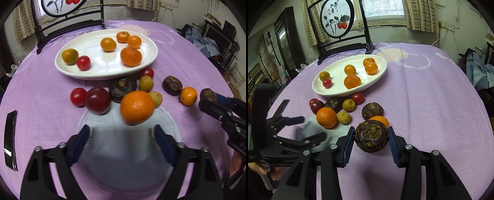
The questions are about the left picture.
Q1. Guess how far the dark plum located at <98, 100> is from the lens. Answer in cm.
A1. The dark plum located at <98, 100> sits about 11.9 cm away.

Q2. camera to the white oval plate located at <107, 76> longer than camera to the spot at <180, 47>?
A2. No

Q3. Camera distance of the tomato located at <78, 96> (cm)?
A3. Approximately 13.0 cm.

Q4. For this image, determine the depth of the spot at <94, 144>. Answer in cm.
A4. Depth: 11.7 cm.

Q5. From where this photo was taken, how far away is the spot at <80, 157> (cm)?
A5. About 10.5 cm.

Q6. does the spot at <134, 136> sit further than 7 cm away from the lens
A6. Yes

Q7. Find the distance between the white oval plate located at <107, 76> and the tomato located at <78, 96>. Answer in cm.
A7. It's about 5.3 cm.

